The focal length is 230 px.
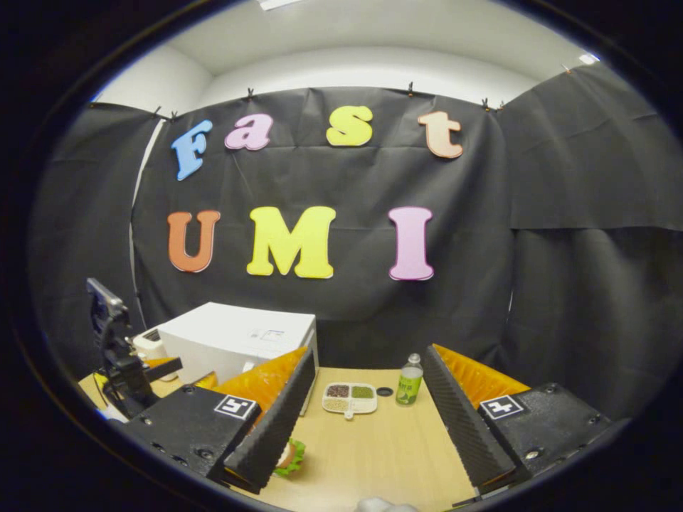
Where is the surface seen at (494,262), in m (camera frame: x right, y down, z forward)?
(0.623, 0.025, 0.780)

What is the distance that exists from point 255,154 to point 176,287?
0.803 m

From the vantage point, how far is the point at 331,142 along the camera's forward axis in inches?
33.82

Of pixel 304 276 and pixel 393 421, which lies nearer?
pixel 393 421

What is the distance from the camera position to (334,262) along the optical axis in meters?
0.873

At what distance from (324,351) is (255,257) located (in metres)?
0.518

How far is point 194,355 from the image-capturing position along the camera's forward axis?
0.445 metres

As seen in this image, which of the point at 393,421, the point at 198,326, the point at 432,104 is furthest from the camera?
the point at 432,104

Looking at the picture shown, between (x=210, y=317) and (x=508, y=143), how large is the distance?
4.722ft

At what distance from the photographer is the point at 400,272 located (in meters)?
0.837

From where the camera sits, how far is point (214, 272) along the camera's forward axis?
880 mm

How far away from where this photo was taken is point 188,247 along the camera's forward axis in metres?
0.890

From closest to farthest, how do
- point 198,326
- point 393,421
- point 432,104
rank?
point 393,421
point 198,326
point 432,104

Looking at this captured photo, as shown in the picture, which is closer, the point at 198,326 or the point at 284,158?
the point at 198,326

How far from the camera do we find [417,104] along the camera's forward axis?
32.05 inches

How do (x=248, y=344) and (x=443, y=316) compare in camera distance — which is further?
(x=443, y=316)

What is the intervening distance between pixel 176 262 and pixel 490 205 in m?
1.447

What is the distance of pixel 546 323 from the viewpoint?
52.1 centimetres

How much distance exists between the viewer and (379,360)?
0.851m

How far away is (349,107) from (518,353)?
1.412m

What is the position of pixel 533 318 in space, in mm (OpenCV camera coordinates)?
(707, 261, 590)

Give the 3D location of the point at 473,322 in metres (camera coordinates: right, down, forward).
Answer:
(0.543, 0.314, 0.795)

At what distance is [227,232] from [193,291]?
363 millimetres
